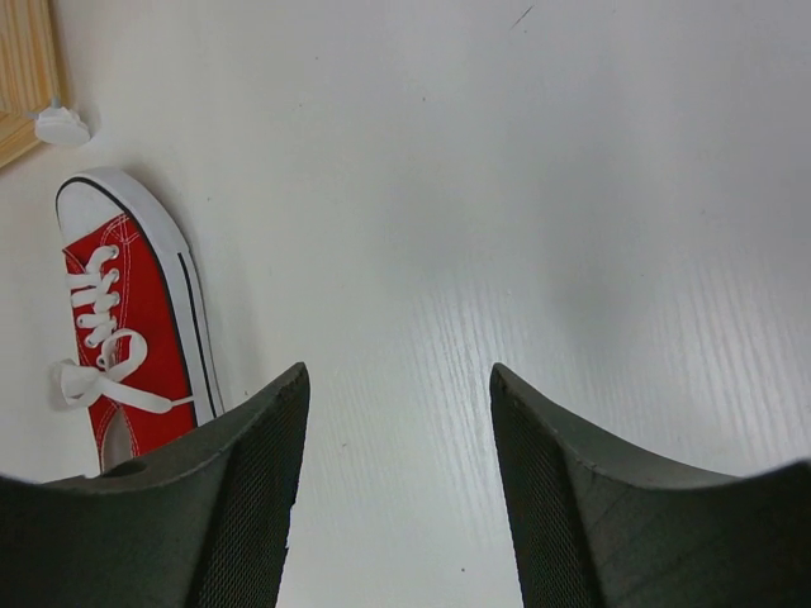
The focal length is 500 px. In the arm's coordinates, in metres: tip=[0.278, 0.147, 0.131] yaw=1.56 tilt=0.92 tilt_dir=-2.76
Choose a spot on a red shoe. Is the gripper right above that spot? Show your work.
Red shoe: at (145, 380)
Where the gripper would land: (504, 335)
Gap right in the image ≈ -0.218 m
Gap up in the image ≈ -0.032 m
Image right, in the arm's axes = (cos(yaw), sin(yaw)) = (cos(1.56), sin(1.56)) = (0.011, 1.000)
Image up, in the arm's axes = (-sin(yaw), cos(yaw)) = (-1.000, 0.011)
Move = gap right × image right + gap up × image up = -0.218 × (0.011, 1.000) + (-0.032) × (-1.000, 0.011) = (0.030, -0.218) m
Goal = tip + move = (0.278, 0.147) + (0.030, -0.218) = (0.308, -0.071) m
Distance to move = √(0.030² + (-0.218)²) = 0.220 m
Lined up (within 0.02 m)? 0.220 ≥ 0.02, so no
